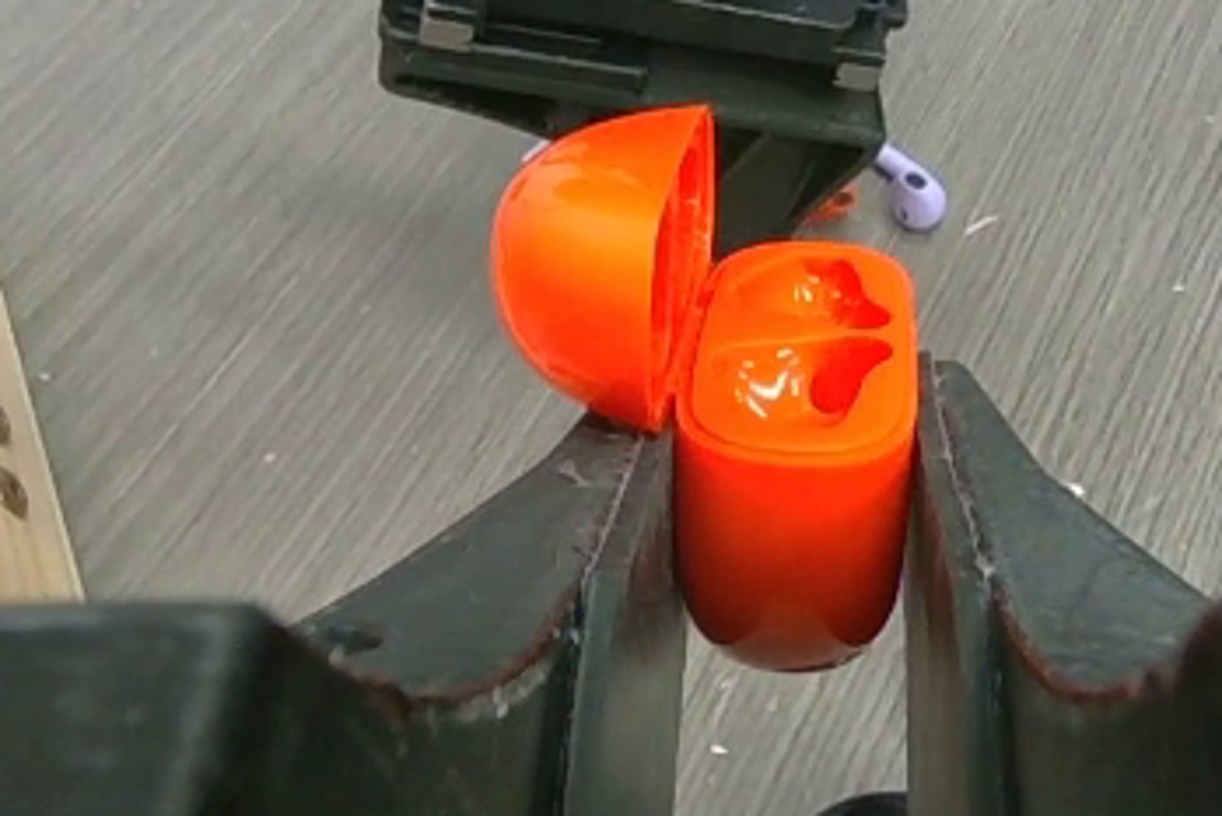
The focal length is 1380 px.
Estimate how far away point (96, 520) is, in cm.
31.9
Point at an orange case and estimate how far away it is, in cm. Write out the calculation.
Location: (772, 358)
Edge pixels: (596, 127), (895, 593)
Size in pixels = √((895 − 596)² + (593 − 127)²) = 554 px
Actual size ≈ 4.8 cm
Depth = focal length × actual size / size in pixels = 1380 × 4.8 / 554 = 12.0 cm
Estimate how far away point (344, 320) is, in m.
0.348
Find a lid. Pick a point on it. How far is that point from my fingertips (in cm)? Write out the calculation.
Where the fingertips would meet: at (785, 383), depth ≈ 14.9 cm
Lid: at (607, 218), depth ≈ 11.1 cm
Forward = object depth − fingertip depth = 11.1 − 14.9 = -3.8 cm
Right of the fingertips ≈ -1.4 cm
Down from the fingertips ≈ -1.8 cm
Straight-line distance = √(forward² + right² + down²) = √((-3.8)² + (-1.4)² + (-1.8)²) = 4.4 cm
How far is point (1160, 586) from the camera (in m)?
0.085
